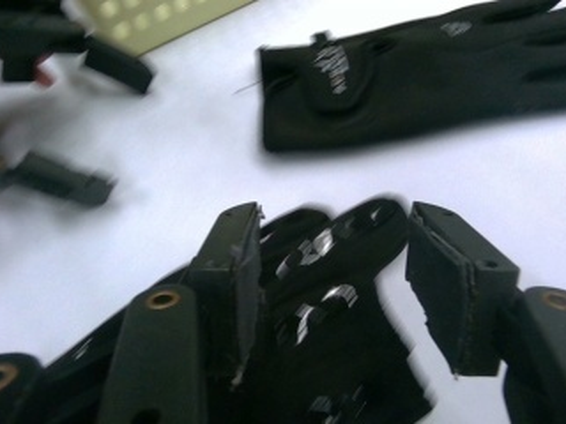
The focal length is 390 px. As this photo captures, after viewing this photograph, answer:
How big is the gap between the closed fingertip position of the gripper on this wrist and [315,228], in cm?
6.2

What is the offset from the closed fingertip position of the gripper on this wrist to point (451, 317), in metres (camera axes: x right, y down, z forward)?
(0.021, 0.013, -0.034)

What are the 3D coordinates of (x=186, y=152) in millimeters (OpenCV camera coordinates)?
(-54, -33, 218)

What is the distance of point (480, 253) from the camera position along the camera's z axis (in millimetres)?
74

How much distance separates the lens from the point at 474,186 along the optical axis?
17.6cm

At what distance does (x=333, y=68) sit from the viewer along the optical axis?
0.206 m

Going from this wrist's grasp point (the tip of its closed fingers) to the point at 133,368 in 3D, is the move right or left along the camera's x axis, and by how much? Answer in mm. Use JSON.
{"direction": "left", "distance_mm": 36}

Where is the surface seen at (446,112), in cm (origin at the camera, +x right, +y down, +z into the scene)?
(8.3, -5.1, 19.1)

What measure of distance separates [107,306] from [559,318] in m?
0.171

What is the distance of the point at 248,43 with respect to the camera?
0.265 meters

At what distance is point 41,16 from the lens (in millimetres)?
211

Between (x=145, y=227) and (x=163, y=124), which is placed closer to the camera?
(x=145, y=227)

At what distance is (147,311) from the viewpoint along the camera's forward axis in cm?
6.9

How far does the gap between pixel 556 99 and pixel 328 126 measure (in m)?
0.117

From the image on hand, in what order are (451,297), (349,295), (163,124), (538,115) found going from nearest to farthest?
(451,297)
(349,295)
(538,115)
(163,124)

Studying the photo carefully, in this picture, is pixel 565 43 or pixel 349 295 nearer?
pixel 349 295

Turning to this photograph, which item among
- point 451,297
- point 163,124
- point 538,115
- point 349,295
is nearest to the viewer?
point 451,297

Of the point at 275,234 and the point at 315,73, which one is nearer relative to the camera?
the point at 275,234

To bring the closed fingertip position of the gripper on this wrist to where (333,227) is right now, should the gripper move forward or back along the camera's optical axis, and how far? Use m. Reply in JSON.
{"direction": "forward", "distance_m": 0.060}

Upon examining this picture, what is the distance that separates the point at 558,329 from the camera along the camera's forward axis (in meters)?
0.058

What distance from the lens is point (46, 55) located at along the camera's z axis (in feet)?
0.728

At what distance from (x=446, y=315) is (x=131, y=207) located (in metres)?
0.169

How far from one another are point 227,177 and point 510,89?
0.503 feet

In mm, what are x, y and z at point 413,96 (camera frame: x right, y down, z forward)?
(68, -60, 196)

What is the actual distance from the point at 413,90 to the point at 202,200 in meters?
0.123

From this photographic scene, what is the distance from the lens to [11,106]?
0.863 feet

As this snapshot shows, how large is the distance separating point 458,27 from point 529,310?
0.670ft
